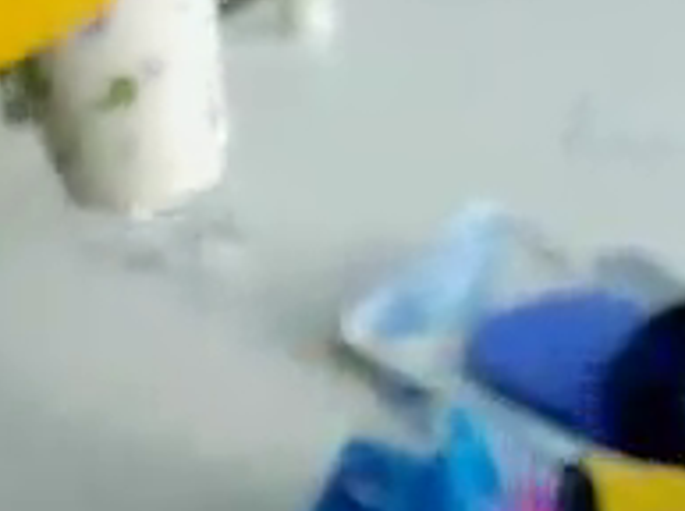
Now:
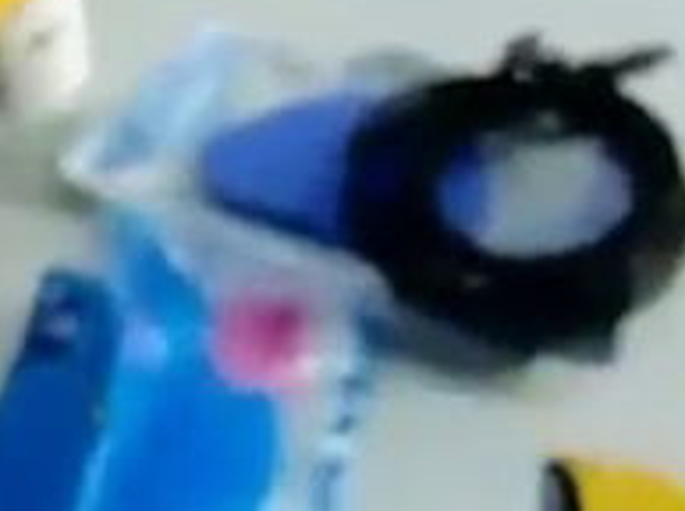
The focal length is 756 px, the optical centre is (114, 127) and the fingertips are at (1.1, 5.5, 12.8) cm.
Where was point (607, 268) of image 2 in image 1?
out of view
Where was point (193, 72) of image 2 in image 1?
[460, 250]
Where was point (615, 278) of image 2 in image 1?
out of view
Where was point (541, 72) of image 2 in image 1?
out of view
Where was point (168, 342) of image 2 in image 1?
out of view
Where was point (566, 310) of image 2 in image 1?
out of view
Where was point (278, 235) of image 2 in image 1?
[544, 423]
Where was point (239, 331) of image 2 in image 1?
out of view
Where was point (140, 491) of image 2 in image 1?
out of view
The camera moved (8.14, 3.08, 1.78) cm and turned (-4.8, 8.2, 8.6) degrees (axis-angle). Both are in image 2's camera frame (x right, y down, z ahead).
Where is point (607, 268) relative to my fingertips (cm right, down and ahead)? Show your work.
Same point in image 1: out of view, so can't triangulate
Estimated depth: about 15.0 cm
Right of the camera: about 11.7 cm
Down from the camera: about 3.3 cm
From the fingertips = (right, down, depth) - fingertips = (11.7, 3.3, 15.0) - (1.1, 5.5, 12.8) = (10.6, -2.2, 2.2) cm
Between the fingers? no
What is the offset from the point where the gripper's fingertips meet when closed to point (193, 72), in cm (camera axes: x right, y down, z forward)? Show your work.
Same point in image 1: (460, 250)
Lens distortion: too large to triangulate
Estimated depth: about 31.8 cm
Right of the camera = (x - centre x) * depth / focal length = (193 - 114) * 31.8 / 756 = 3.3 cm
Down from the camera = (y - centre y) * depth / focal length = (72 - 127) * 31.8 / 756 = -2.3 cm
From the fingertips = (right, down, depth) - fingertips = (3.3, -2.3, 31.8) - (1.1, 5.5, 12.8) = (2.2, -7.8, 19.0) cm
Between the fingers? no
